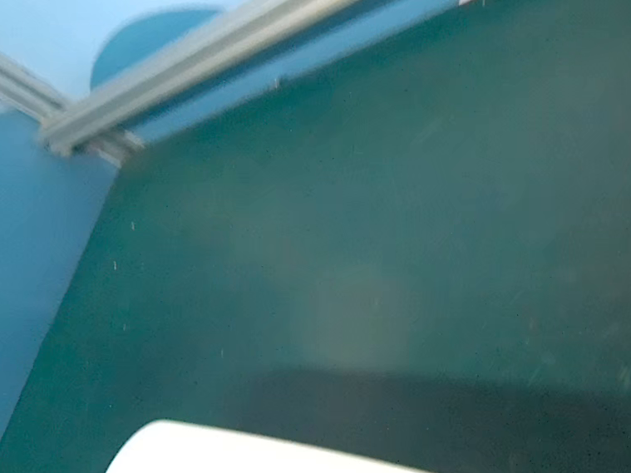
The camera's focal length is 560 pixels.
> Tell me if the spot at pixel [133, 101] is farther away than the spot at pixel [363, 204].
yes
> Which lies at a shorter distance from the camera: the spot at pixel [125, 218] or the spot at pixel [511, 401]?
the spot at pixel [511, 401]
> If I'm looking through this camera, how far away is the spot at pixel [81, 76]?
82.0 cm
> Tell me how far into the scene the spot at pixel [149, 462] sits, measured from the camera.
39.4 cm
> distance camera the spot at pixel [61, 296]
84.3 cm
